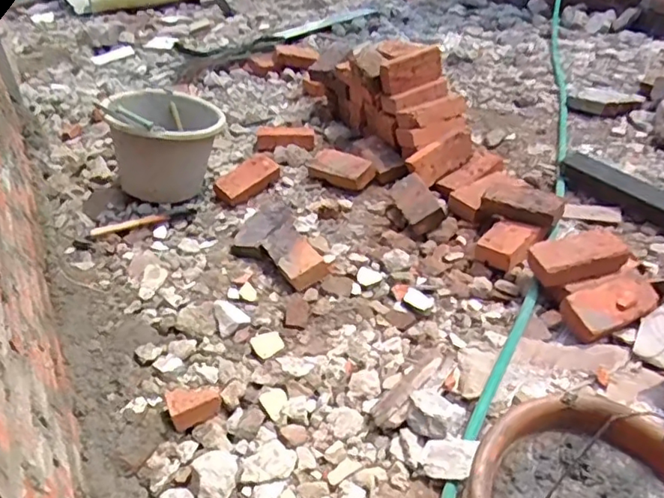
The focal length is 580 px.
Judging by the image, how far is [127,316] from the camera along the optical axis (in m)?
1.123

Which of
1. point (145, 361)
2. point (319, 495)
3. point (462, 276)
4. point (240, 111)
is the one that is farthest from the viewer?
point (240, 111)

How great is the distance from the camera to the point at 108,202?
4.823 feet

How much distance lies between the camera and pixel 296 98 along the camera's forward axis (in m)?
2.036

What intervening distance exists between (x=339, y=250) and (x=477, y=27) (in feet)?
5.567

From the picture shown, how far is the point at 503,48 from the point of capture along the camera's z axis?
91.02 inches

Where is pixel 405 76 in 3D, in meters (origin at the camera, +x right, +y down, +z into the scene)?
(0.188, -0.443, 1.491)

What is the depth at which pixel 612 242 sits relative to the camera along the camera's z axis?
1.074 m

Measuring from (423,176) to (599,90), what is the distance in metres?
0.802

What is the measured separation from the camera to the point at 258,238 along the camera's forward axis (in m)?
1.293

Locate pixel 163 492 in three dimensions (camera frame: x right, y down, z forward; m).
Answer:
(-0.236, 0.340, 0.808)

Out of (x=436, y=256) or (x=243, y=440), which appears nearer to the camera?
(x=243, y=440)

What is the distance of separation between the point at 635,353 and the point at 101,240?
111.2cm

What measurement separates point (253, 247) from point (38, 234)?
479 millimetres

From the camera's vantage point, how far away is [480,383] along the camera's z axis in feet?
3.032

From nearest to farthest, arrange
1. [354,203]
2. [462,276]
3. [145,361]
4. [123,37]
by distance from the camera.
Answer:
1. [145,361]
2. [462,276]
3. [354,203]
4. [123,37]

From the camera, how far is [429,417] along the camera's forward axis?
0.831 meters

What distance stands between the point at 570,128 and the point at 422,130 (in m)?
0.539

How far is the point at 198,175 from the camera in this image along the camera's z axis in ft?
4.832

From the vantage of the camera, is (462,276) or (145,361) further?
(462,276)

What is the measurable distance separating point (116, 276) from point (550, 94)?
1.470m

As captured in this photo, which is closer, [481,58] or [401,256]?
[401,256]

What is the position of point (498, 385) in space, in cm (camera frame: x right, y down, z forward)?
(26.5, 21.7, 92.4)
